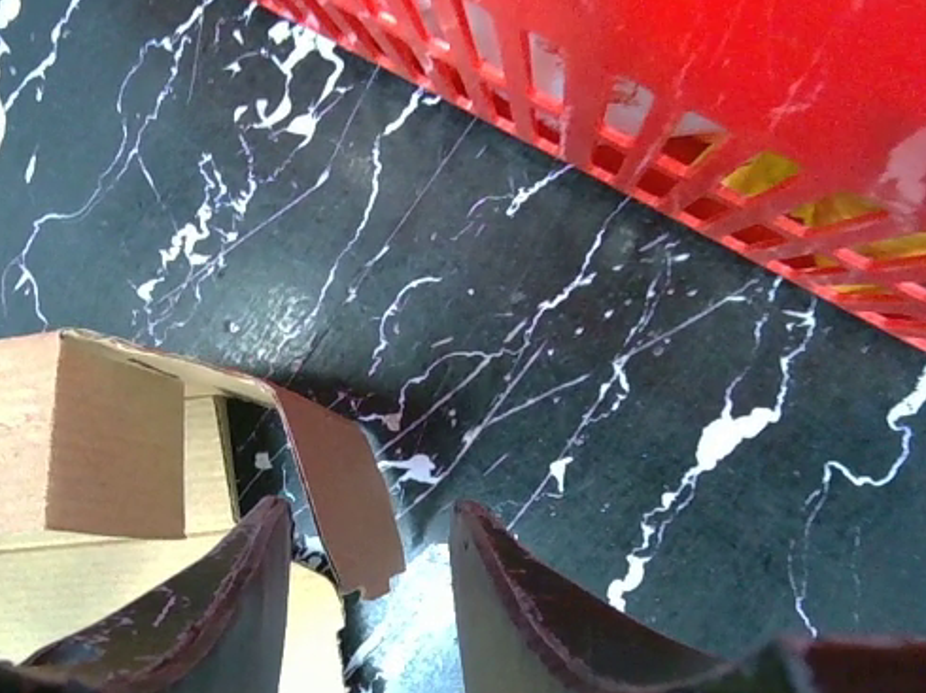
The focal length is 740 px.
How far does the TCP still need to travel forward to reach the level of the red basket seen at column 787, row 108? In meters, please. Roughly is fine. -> 0.04m
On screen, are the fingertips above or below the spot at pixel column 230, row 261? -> below
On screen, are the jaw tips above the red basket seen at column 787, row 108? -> no
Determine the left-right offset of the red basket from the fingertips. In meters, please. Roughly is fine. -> right 0.07m
